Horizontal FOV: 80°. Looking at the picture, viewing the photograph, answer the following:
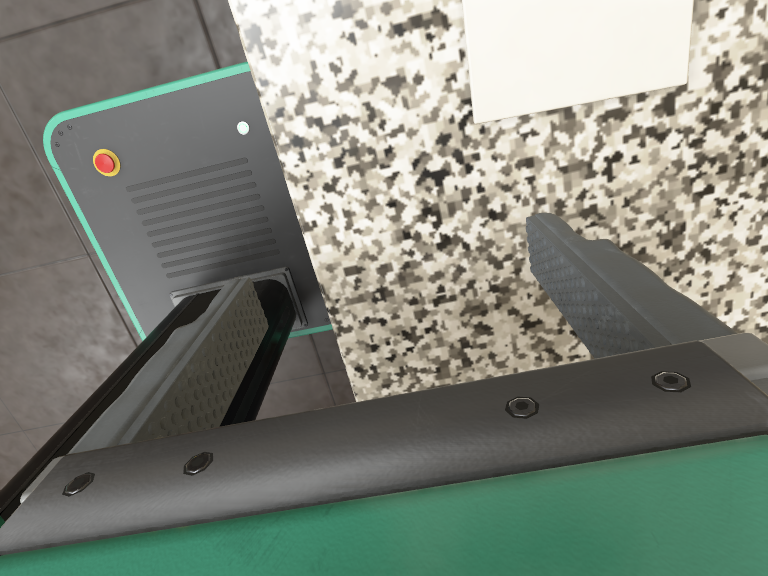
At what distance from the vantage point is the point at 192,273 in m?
0.906

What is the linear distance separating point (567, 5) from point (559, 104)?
1.44 inches

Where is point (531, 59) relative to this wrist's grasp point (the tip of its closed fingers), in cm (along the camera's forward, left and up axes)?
(0.5, -5.9, 8.9)

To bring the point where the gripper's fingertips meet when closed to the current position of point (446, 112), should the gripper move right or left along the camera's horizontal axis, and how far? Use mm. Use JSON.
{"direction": "right", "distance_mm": 25}

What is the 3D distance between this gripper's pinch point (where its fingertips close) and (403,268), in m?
0.047

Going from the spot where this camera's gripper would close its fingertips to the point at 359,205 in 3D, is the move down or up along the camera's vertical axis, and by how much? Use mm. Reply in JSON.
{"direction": "up", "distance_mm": 34}

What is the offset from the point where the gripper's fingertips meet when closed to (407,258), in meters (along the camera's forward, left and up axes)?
(0.044, -0.009, 0.009)

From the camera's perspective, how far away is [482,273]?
23.3 cm

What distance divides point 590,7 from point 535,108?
0.041 metres

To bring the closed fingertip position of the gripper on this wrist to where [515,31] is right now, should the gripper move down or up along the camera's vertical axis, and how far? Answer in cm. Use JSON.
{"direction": "up", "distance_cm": 9.9}

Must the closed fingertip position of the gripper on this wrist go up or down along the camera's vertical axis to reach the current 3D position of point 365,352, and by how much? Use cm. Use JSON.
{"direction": "down", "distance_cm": 4.1}

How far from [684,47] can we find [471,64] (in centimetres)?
8.7

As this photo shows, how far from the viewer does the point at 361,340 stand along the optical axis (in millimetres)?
250

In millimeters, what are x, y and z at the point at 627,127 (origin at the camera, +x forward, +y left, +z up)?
(203, -108, 71)

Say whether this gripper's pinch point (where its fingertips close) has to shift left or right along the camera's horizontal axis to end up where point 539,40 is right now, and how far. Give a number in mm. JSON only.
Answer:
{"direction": "right", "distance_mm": 61}

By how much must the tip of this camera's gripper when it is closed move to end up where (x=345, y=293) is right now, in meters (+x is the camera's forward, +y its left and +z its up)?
(0.053, 0.022, -0.008)

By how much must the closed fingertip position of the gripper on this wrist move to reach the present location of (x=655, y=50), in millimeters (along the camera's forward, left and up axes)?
(3, -109, 92)

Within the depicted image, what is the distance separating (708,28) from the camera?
187 mm

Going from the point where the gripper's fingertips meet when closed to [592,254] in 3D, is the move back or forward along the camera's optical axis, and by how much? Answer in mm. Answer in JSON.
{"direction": "back", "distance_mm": 55}

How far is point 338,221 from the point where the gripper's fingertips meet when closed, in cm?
5.2
